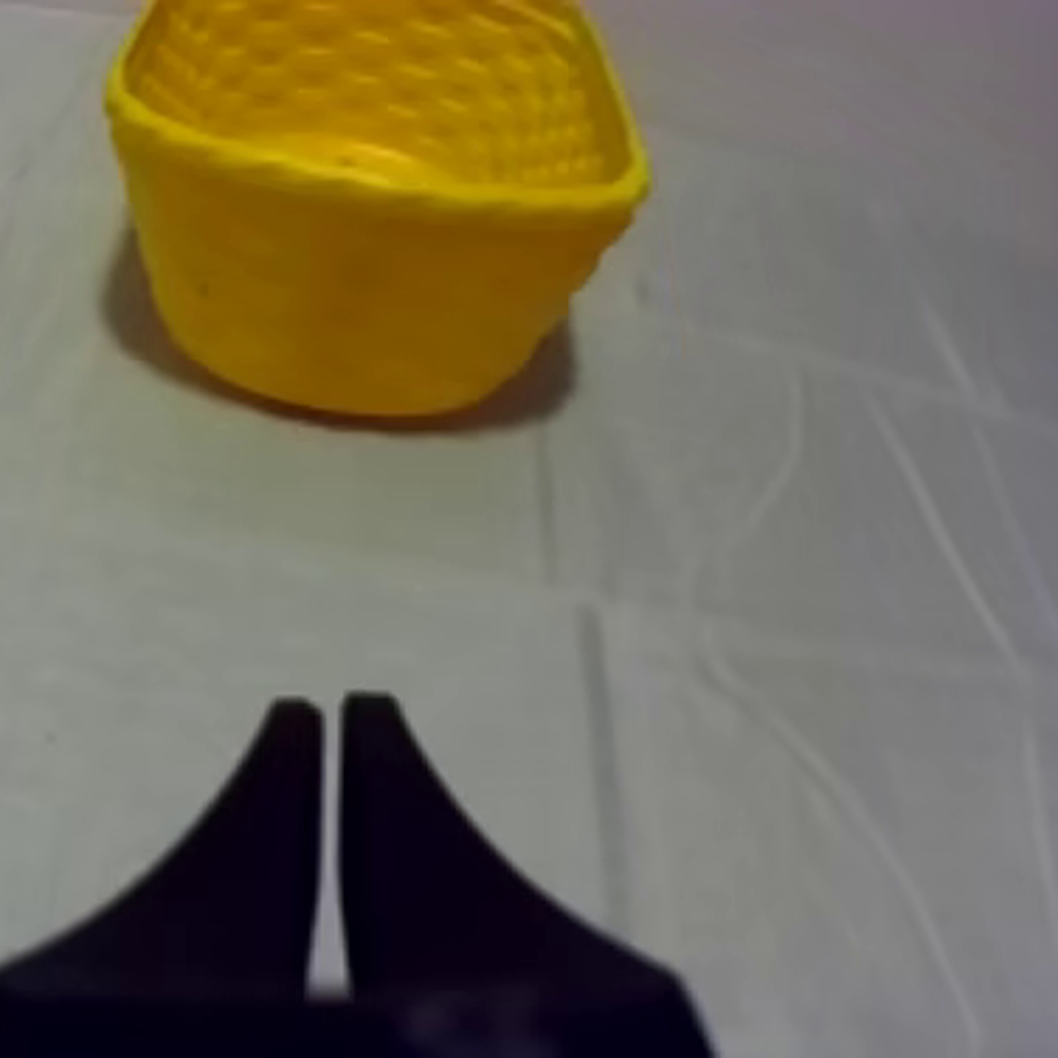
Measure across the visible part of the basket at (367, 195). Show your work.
Actual span ≈ 16.0 cm
Opposite edges: (130, 209), (637, 209)
Span in the image = 637 - 130 = 507 px
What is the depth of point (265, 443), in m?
0.371
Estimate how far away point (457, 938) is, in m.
0.078
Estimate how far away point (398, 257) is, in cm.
31.9
